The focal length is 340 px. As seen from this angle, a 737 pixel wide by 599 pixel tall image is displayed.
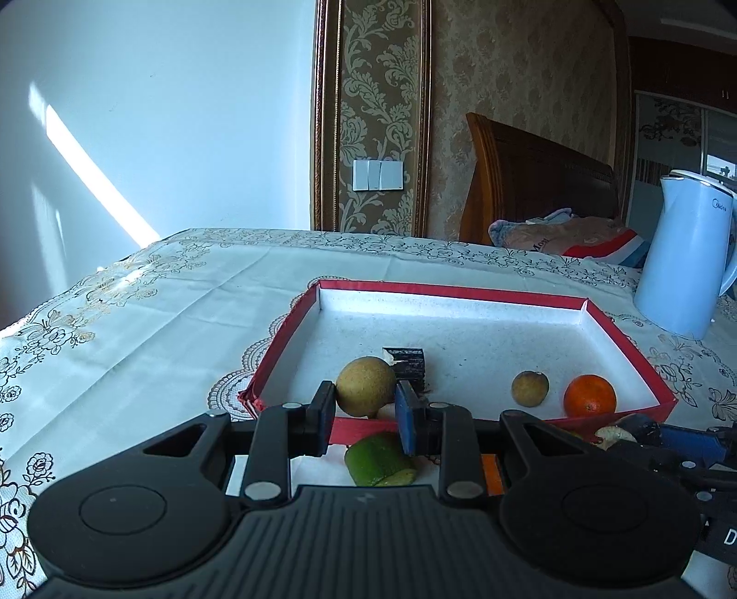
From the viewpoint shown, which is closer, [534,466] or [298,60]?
[534,466]

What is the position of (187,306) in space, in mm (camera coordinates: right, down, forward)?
(-209, 0, 370)

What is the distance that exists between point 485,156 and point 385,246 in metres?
0.784

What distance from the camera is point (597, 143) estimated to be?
1.819 meters

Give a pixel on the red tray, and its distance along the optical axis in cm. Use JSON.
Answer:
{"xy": [626, 343], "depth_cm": 26.3}

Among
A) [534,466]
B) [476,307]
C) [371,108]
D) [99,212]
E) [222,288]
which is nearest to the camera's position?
[534,466]

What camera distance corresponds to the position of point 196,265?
49.3 cm

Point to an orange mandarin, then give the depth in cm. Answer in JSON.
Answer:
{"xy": [590, 395], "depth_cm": 20.4}

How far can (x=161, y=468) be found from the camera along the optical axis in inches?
2.37

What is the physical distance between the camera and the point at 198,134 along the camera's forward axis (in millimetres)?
714

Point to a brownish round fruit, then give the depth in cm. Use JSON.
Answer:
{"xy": [365, 386], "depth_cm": 14.3}

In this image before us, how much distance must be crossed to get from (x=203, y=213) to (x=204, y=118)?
0.253m

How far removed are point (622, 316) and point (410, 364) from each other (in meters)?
0.358

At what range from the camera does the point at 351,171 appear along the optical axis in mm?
913

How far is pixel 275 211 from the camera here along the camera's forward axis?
0.889 m

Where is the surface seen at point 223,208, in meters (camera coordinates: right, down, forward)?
(-0.370, -0.257, 0.827)

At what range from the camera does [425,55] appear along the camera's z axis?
87.7cm

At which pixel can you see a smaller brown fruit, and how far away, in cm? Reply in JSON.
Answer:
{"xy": [530, 388], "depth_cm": 22.8}

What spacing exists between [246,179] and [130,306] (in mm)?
567

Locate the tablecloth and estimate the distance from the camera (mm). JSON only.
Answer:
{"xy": [138, 332], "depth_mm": 313}

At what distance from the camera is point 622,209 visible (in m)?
2.428

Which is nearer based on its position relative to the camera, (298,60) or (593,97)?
(298,60)
